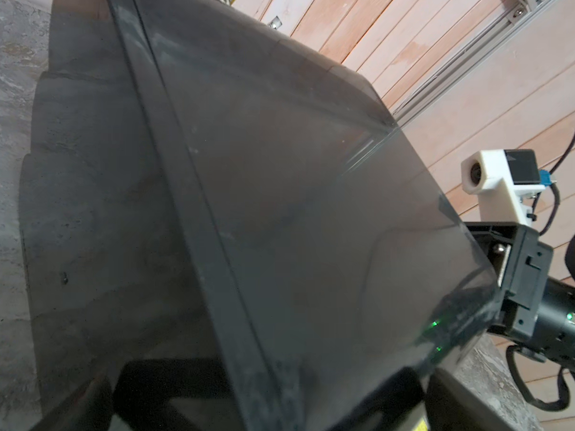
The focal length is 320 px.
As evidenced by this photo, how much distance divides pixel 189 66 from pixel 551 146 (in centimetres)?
74.9

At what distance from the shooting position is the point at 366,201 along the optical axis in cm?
13.5

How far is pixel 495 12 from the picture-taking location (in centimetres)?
64.3

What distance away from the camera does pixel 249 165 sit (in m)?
0.10

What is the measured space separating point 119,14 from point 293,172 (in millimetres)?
72

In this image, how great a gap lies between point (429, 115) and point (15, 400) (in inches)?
32.78

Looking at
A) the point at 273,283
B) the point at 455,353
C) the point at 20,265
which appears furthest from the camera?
the point at 20,265

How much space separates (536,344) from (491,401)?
1.129 feet

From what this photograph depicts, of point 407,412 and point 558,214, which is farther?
point 558,214

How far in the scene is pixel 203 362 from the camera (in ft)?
0.21

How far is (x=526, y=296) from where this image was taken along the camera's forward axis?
20.8 cm

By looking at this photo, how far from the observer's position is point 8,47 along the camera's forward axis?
0.26m

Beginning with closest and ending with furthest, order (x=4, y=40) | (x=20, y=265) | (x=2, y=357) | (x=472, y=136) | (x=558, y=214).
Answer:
(x=2, y=357) < (x=20, y=265) < (x=4, y=40) < (x=558, y=214) < (x=472, y=136)

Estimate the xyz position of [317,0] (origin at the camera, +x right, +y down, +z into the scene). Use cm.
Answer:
(4.4, -30.2, 47.2)

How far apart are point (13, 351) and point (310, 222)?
192 millimetres

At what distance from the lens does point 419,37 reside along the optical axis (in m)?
0.62

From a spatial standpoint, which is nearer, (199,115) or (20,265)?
(199,115)

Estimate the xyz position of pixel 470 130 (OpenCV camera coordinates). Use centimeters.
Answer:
(39.4, -17.5, 71.6)

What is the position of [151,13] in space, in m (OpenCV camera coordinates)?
(-0.047, -0.065, 0.104)

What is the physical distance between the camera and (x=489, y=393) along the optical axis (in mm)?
509

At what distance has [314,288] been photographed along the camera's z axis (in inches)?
3.42

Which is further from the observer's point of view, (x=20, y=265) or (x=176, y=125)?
(x=20, y=265)

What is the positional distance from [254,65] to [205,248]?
9.1cm
